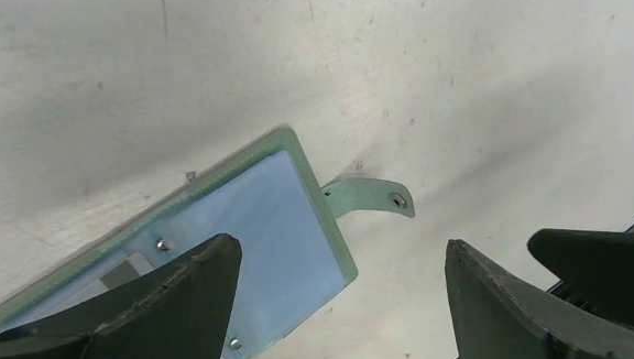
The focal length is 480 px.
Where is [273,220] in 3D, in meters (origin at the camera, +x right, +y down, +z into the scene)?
(-0.021, 0.021, 0.238)

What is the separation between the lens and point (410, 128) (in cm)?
28.1

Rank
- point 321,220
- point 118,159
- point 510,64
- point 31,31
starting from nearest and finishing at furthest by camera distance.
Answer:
point 31,31, point 118,159, point 321,220, point 510,64

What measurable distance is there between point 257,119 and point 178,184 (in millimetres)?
47

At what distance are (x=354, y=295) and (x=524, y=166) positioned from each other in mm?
168

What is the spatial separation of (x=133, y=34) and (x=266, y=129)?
7.0cm

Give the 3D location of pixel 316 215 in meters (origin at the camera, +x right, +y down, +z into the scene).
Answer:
(0.000, 0.019, 0.254)

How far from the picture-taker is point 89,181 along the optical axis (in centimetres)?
19.9

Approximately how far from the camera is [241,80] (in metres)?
0.22

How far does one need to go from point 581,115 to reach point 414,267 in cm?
19.7

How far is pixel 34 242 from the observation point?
195 millimetres

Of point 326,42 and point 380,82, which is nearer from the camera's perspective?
point 326,42

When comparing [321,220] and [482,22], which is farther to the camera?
[482,22]

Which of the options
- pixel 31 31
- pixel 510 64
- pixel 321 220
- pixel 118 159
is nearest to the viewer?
pixel 31 31

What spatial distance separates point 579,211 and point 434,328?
186 mm

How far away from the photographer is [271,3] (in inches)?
8.60

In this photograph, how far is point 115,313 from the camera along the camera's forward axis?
0.287 ft

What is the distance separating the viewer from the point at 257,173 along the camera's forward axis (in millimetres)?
229

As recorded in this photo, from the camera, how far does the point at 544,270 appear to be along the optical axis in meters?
0.41

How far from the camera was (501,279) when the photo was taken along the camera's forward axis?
0.10 m

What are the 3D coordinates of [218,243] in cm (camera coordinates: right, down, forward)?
(-2.8, 1.8, 13.8)

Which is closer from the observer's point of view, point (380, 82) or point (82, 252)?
point (82, 252)

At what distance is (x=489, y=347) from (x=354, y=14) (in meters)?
0.19
